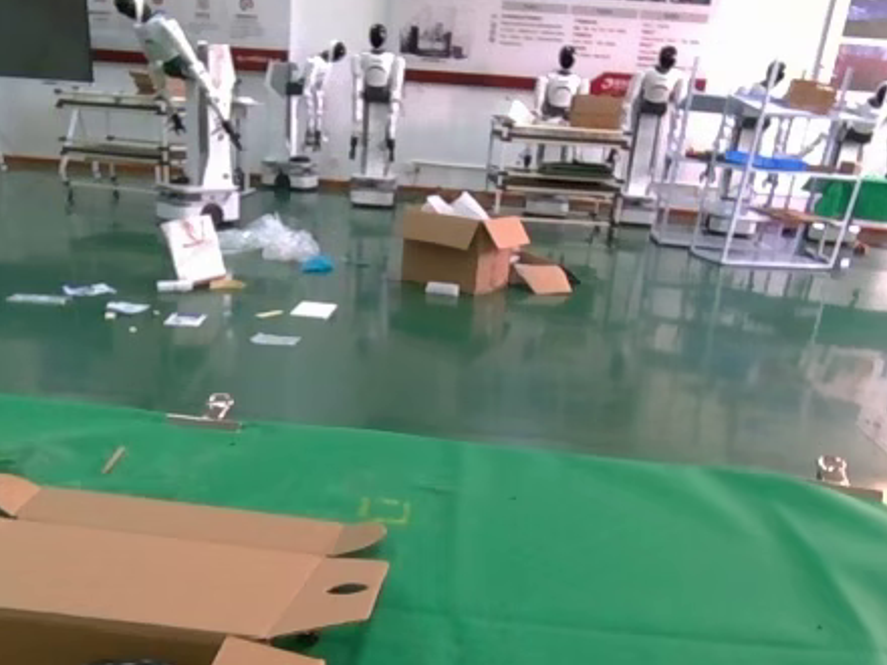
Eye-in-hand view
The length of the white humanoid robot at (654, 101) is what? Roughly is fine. 1.04m
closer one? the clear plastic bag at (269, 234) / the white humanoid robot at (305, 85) The clear plastic bag
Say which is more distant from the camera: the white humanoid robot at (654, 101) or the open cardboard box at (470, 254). The white humanoid robot
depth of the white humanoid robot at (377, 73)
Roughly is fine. 5.56m
